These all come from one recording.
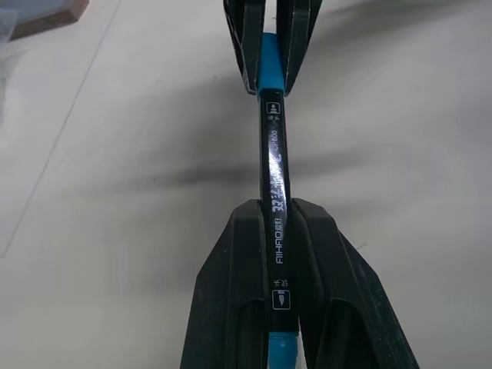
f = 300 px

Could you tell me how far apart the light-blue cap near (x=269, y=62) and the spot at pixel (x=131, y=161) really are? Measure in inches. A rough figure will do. Looks like 6 inches.
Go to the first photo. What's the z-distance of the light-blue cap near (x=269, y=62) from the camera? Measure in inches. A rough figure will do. I'd say 5 inches.
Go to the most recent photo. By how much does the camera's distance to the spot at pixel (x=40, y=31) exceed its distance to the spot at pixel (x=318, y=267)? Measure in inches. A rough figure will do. About 14 inches.
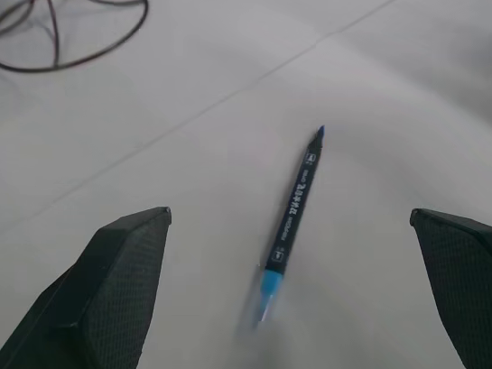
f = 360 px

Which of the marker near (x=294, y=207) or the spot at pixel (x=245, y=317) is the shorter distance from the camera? Closer: the spot at pixel (x=245, y=317)
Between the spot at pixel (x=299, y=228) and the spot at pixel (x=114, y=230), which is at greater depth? The spot at pixel (x=299, y=228) is further.
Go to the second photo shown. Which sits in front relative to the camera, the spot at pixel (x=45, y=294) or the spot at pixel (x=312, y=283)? The spot at pixel (x=45, y=294) is closer.
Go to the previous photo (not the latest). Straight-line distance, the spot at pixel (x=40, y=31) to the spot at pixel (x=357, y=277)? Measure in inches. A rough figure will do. About 21 inches apart.
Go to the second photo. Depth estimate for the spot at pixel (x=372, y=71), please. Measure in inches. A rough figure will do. Maybe 10 inches.
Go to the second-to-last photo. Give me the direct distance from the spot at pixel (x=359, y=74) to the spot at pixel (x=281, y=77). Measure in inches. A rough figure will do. Best guess: 5 inches.
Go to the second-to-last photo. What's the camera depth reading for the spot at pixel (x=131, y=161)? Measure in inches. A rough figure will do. Estimated at 9 inches.
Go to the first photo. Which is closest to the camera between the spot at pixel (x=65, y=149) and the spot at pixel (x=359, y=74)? The nearer one is the spot at pixel (x=359, y=74).
